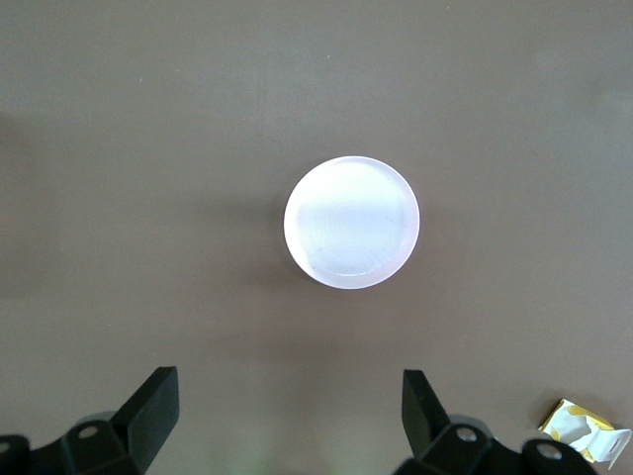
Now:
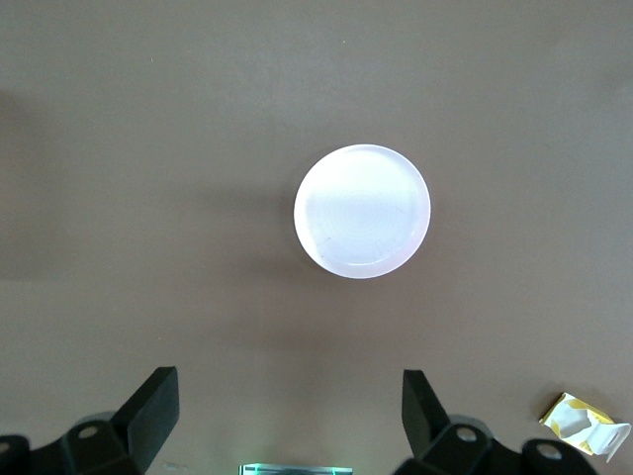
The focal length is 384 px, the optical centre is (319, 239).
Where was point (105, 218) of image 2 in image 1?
[98, 235]
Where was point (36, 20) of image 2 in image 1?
[28, 45]
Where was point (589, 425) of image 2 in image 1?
[589, 431]
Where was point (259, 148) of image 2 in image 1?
[248, 163]
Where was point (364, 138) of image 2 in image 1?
[351, 149]
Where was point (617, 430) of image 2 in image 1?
[618, 437]
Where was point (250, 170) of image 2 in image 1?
[240, 184]
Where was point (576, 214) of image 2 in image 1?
[565, 219]
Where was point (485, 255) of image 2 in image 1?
[476, 263]
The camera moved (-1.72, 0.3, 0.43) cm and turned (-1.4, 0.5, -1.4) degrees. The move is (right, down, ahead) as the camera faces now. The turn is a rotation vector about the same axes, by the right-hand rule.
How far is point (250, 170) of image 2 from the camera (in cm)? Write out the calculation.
Same point in image 1: (240, 184)
Lens distortion: small
Without the rotation = (240, 184) rotated by (1.4, -0.5, 1.4) degrees = (238, 172)
Disparity in x = 238 - 250 = -12 px
Pixels from centre = 238 - 319 = -81 px
Depth = (focal length × move right - pixels from centre × move ahead) / disparity = (384 × (-1.72) - (-81) × 0.43) / (-12) = (-660.48 - (-34.83)) / (-12) = -625.65 / (-12) = 52.1 cm
